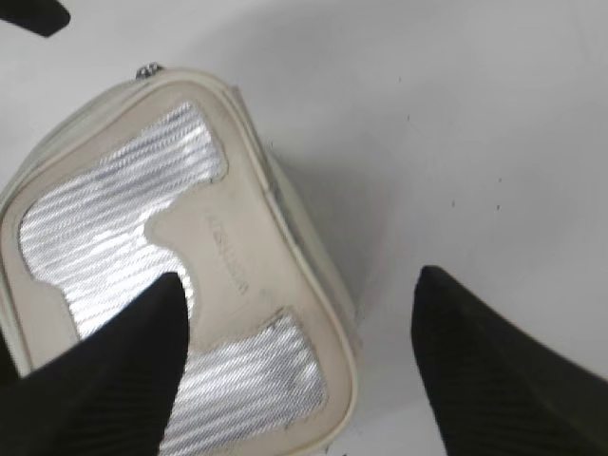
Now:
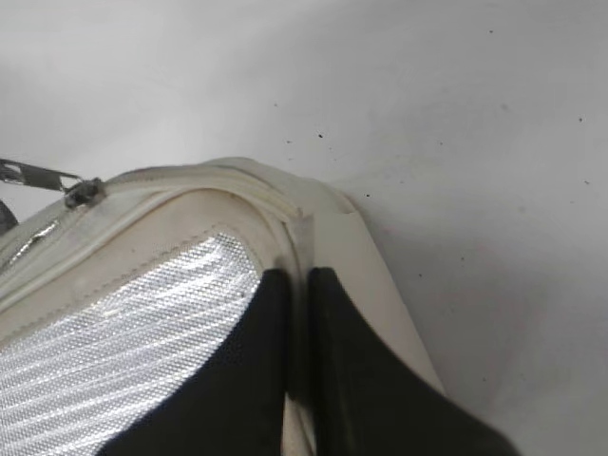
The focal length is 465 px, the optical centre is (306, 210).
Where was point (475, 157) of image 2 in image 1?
[348, 112]
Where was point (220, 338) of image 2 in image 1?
[190, 163]
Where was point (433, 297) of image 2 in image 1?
[331, 208]
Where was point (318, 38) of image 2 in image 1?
[239, 44]
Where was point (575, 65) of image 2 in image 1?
[401, 51]
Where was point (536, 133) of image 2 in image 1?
[383, 94]
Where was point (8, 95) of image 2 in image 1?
[3, 99]
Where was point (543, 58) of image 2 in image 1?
[383, 48]
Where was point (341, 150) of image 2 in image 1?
[261, 116]
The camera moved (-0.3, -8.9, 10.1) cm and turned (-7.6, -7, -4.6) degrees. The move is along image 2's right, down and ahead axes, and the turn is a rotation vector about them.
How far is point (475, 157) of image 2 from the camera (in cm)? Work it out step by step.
In image 1: (348, 112)
Lens distortion: small
Corrected for the turn = (348, 112) rotated by (7.6, 7, 4.6) degrees = (420, 49)
Disparity in y = 49 - 157 = -108 px
Pixels from centre = 49 - 210 = -161 px
Depth = (focal length * move down - pixels from centre * move ahead) / disparity = (465 * (-8.9) - (-161) * 10.1) / (-108) = (-4138.5 - (-1626.1)) / (-108) = -2512.4 / (-108) = 23.3 cm
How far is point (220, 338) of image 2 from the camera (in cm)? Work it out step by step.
In image 1: (190, 163)
Lens distortion: small
Corrected for the turn = (190, 163) rotated by (7.6, 7, 4.6) degrees = (253, 94)
Disparity in y = 94 - 338 = -244 px
Pixels from centre = 94 - 210 = -116 px
Depth = (focal length * move down - pixels from centre * move ahead) / disparity = (465 * (-8.9) - (-116) * 10.1) / (-244) = (-4138.5 - (-1171.6)) / (-244) = -2966.9 / (-244) = 12.2 cm
